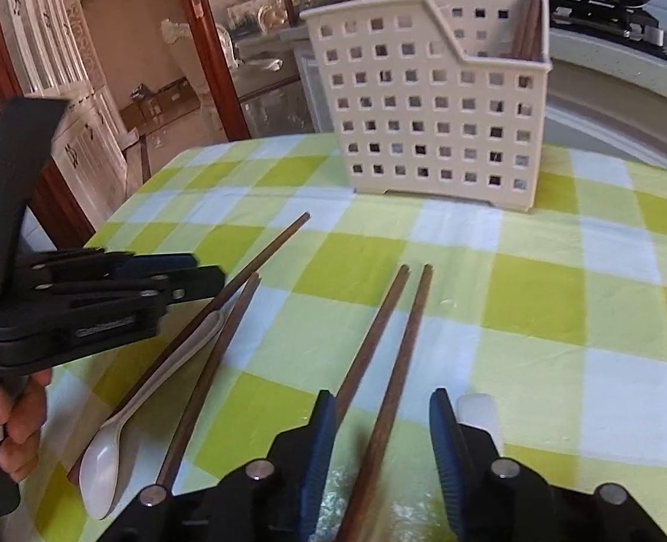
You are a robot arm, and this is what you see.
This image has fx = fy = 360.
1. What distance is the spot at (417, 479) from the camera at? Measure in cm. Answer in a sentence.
The spot at (417, 479) is at a depth of 12.6 cm.
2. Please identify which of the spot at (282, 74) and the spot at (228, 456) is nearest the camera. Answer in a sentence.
Comparing how far the spot at (282, 74) and the spot at (228, 456) are from the camera, the nearer is the spot at (228, 456).
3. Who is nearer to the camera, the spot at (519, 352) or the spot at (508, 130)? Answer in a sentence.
In the comparison between the spot at (519, 352) and the spot at (508, 130), the closer to the camera is the spot at (519, 352).
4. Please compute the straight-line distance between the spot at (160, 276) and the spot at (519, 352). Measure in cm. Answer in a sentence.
The distance of the spot at (160, 276) from the spot at (519, 352) is about 18.0 cm.
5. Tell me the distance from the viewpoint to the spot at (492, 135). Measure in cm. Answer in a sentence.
The spot at (492, 135) is at a depth of 20.0 cm.
